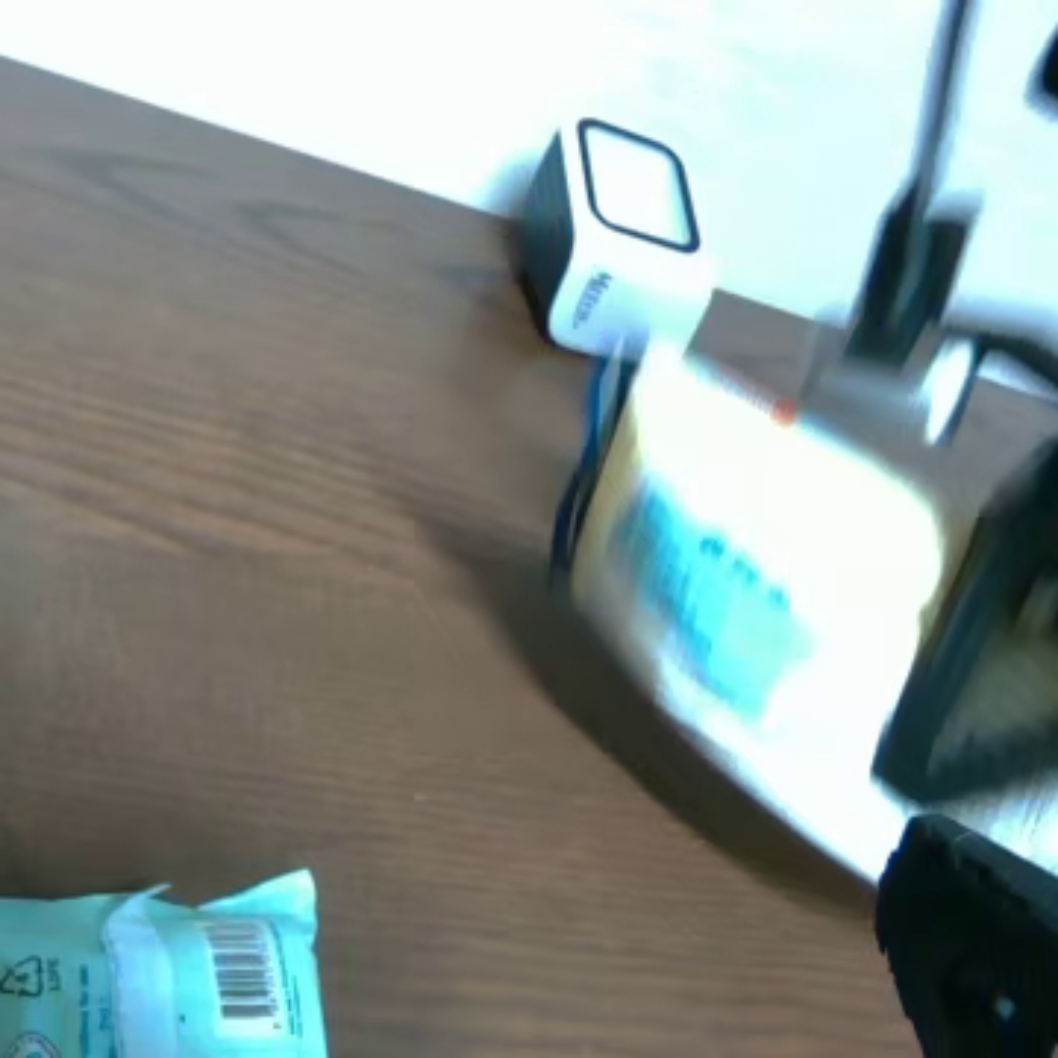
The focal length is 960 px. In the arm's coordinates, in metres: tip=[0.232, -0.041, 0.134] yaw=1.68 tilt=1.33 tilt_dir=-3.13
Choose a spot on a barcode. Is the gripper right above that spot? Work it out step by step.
Barcode: pixel (233, 936)
Where the gripper would land: below the image
Offset right in the image ≈ 0.006 m
Offset up in the image ≈ 0.048 m
Image right, in the arm's axes = (cos(yaw), sin(yaw)) = (cos(1.68), sin(1.68)) = (-0.109, 0.994)
Image up, in the arm's axes = (-sin(yaw), cos(yaw)) = (-0.994, -0.109)
Move = offset right × image right + offset up × image up = 0.006 × (-0.109, 0.994) + 0.048 × (-0.994, -0.109) = (-0.048, 0.001) m
Goal = tip + move = (0.232, -0.041) + (-0.048, 0.001) = (0.184, -0.040) m
Length of the move = √((-0.048)² + 0.001²) = 0.048 m
Lined up (within 0.02 m)? 0.048 ≥ 0.02, so no
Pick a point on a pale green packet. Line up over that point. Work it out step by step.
Pale green packet: pixel (124, 974)
Where the gripper would land: below the image
Offset right in the image ≈ -0.015 m
Offset up in the image ≈ 0.035 m
Image right, in the arm's axes = (cos(yaw), sin(yaw)) = (cos(1.68), sin(1.68)) = (-0.109, 0.994)
Image up, in the arm's axes = (-sin(yaw), cos(yaw)) = (-0.994, -0.109)
Move = offset right × image right + offset up × image up = -0.015 × (-0.109, 0.994) + 0.035 × (-0.994, -0.109) = (-0.033, -0.019) m
Goal = tip + move = (0.232, -0.041) + (-0.033, -0.019) = (0.199, -0.060) m
Length of the move = √((-0.033)² + (-0.019)²) = 0.038 m
Lined up before moving (within 0.02 m)? 0.038 ≥ 0.02, so no
